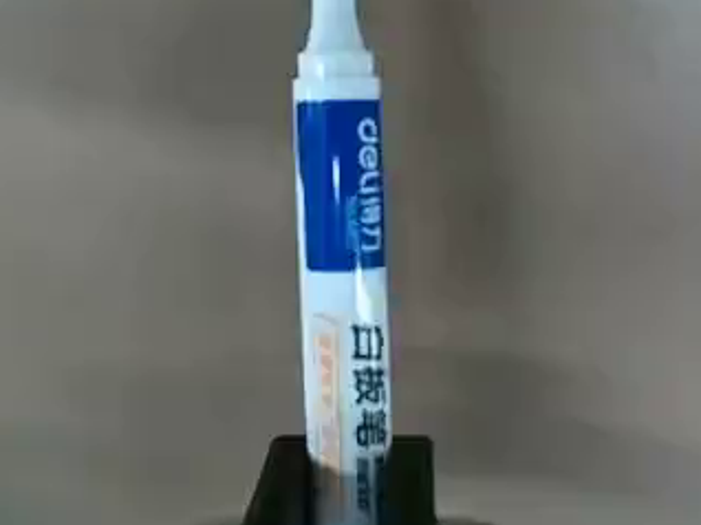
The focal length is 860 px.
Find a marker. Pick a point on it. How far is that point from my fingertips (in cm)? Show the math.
Where the fingertips would meet: pixel (357, 473), depth ≈ 15.6 cm
Marker: pixel (336, 87), depth ≈ 13.3 cm
Ahead = object depth − fingertip depth = 13.3 − 15.6 = -2.3 cm
Right of the fingertips ≈ -0.2 cm
Down from the fingertips ≈ -6.8 cm
Straight-line distance = √(ahead² + right² + down²) = √((-2.3)² + (-0.2)² + (-6.8)²) = 7.2 cm
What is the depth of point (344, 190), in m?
0.134
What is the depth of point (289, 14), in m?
0.168
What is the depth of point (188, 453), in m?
0.192
